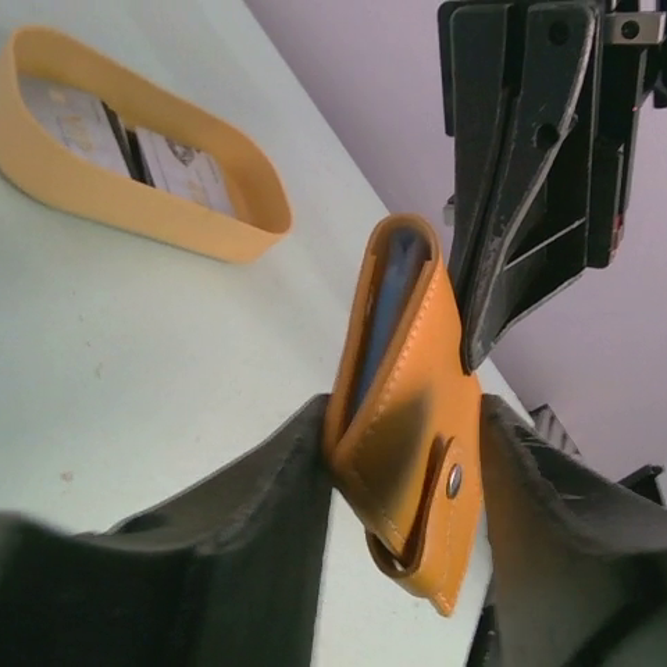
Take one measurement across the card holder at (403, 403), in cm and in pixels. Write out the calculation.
Physical size ≈ 9.4 cm
Edge pixels: (399, 215), (404, 588)
Size in the image = √((404 - 399)² + (588 - 215)²) = 373 px
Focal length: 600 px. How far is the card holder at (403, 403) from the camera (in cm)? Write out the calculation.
Distance = focal length × physical size / size in the image = 600 × 9.4 / 373 = 15.1 cm
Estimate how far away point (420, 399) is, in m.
0.150
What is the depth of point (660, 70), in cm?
27.1
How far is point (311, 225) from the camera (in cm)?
54.5
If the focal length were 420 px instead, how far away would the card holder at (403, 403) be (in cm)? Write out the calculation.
Distance = focal length × physical size / size in the image = 420 × 9.4 / 373 = 10.6 cm
